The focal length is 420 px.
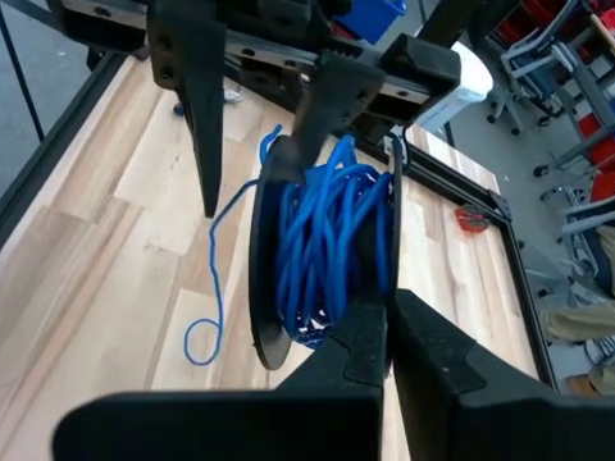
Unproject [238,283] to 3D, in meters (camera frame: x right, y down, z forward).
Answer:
(-0.071, 0.056, 0.449)

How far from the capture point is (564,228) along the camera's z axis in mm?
2059

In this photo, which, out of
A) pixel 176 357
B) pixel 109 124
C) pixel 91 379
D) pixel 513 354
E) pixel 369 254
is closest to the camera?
pixel 369 254

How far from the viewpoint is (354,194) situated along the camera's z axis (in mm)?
114

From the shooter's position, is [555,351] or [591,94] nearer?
[555,351]

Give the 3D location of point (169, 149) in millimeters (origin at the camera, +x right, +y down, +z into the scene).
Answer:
(-156, -93, 494)

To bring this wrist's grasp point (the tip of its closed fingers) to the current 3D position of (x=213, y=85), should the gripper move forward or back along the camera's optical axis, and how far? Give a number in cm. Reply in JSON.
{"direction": "forward", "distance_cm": 5.7}

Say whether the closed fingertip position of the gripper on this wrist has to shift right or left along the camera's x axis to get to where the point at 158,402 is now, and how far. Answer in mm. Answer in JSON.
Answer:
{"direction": "left", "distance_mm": 34}

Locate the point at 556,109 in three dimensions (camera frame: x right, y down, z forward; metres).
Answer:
(2.434, -1.186, 3.812)

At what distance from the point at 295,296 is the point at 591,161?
3.760 meters

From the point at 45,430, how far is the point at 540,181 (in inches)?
144.49

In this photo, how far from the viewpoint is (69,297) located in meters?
0.361

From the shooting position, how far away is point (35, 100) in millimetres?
1306

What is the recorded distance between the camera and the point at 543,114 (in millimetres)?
3923

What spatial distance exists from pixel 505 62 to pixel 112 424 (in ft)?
12.472

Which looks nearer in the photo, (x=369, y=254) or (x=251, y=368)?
(x=369, y=254)

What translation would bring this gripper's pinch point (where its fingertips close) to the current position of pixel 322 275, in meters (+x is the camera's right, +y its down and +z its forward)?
(-0.017, -0.007, 0.004)

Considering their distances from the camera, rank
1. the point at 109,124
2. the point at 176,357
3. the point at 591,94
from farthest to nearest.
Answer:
the point at 591,94 > the point at 109,124 > the point at 176,357

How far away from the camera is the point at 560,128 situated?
12.831 ft

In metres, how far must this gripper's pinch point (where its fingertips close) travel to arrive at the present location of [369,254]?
0.014

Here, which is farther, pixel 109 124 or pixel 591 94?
pixel 591 94

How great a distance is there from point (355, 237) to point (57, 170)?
15.57 inches

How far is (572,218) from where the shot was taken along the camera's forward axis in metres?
2.062

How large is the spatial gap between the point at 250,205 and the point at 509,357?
46.2cm

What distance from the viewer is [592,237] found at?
191.7cm

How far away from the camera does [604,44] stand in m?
3.243
